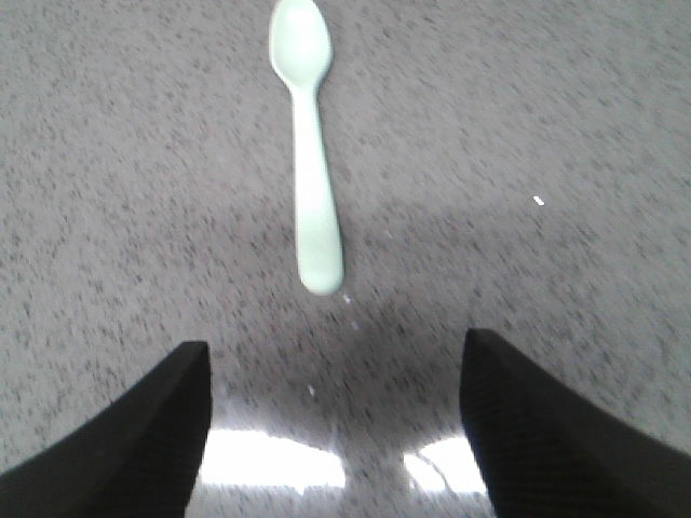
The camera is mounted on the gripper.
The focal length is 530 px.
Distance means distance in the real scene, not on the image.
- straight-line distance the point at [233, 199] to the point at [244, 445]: 12 centimeters
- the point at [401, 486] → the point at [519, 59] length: 22 centimeters
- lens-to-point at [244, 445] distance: 25 centimeters
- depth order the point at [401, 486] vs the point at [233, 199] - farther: the point at [233, 199]
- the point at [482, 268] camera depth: 26 centimeters
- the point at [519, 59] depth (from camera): 29 centimeters
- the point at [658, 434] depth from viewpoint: 24 centimeters
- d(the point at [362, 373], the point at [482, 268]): 8 centimeters
